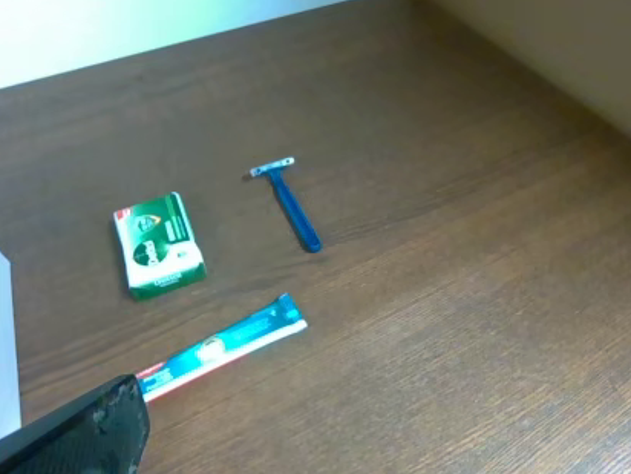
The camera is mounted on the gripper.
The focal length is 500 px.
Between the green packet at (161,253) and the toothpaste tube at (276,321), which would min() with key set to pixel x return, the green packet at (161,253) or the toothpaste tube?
the green packet

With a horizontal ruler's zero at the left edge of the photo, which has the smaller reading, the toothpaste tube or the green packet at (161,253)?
the green packet

